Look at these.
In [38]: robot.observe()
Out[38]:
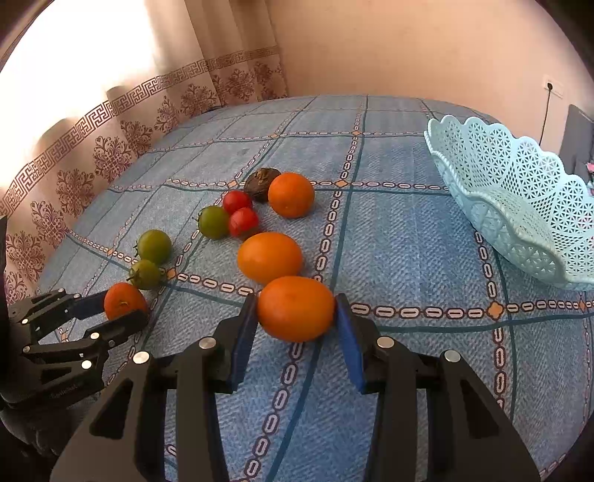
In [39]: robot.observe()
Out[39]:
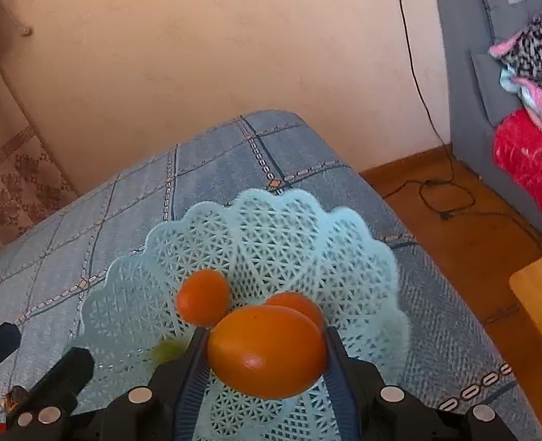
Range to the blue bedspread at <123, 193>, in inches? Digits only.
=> 18
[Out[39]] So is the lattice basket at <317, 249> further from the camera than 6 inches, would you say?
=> yes
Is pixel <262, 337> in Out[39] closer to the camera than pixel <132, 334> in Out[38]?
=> yes
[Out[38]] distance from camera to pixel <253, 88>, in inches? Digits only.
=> 29
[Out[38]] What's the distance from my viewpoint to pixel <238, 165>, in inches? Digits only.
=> 11
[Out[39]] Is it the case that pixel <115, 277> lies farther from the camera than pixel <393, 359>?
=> yes
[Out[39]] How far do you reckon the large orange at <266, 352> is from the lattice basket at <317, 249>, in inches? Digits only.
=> 5
